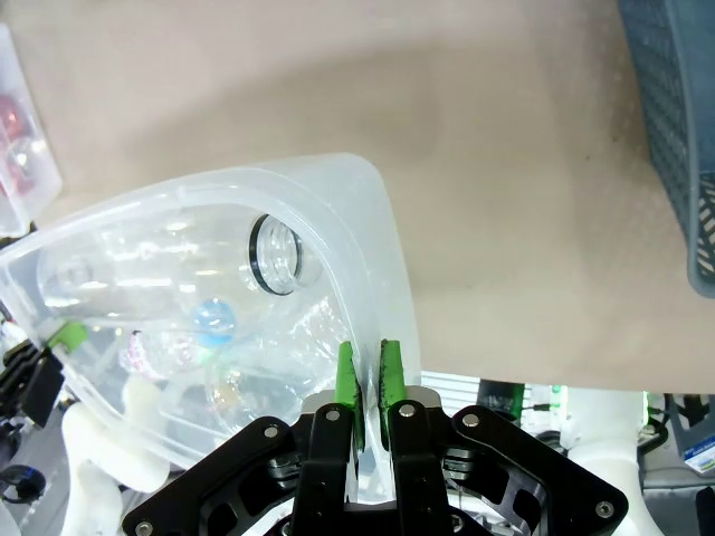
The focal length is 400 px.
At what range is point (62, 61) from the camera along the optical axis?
0.347 metres

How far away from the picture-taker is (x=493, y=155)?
28.3 cm

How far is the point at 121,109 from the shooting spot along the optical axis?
36.8 centimetres

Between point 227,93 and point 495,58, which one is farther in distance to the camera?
point 227,93

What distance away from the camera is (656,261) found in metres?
0.280

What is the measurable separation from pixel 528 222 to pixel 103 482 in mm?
848

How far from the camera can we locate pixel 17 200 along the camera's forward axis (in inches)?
15.69

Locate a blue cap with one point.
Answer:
[213, 319]

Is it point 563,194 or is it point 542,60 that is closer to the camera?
point 542,60

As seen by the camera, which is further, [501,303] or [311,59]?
[501,303]

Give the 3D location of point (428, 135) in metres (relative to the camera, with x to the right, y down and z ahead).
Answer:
(0.053, -0.106, 0.291)

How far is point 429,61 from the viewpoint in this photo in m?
0.254

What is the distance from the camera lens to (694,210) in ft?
0.455

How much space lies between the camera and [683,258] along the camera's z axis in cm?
26.7

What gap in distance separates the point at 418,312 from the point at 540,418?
0.354 m

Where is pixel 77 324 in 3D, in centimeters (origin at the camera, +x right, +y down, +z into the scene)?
(-24.4, 4.2, 29.2)

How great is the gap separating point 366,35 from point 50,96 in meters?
0.441

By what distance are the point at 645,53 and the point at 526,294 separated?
23.6 centimetres
